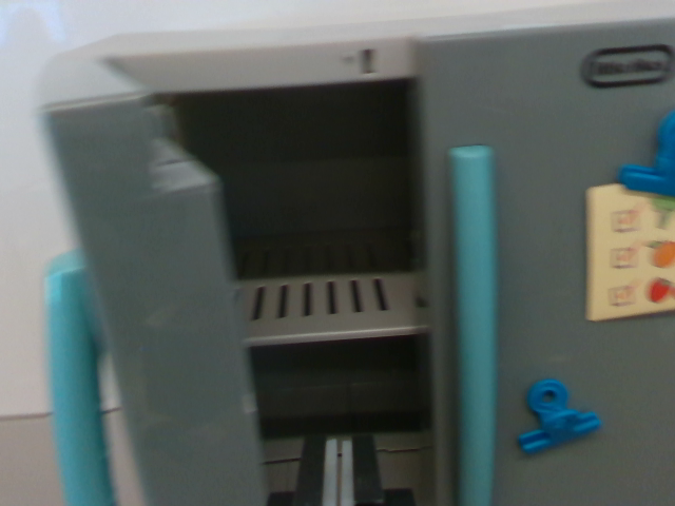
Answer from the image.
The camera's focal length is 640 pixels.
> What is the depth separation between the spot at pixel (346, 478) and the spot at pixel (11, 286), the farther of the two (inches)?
16.8 inches
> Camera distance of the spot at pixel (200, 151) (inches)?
23.6 inches
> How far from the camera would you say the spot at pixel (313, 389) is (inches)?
25.3 inches
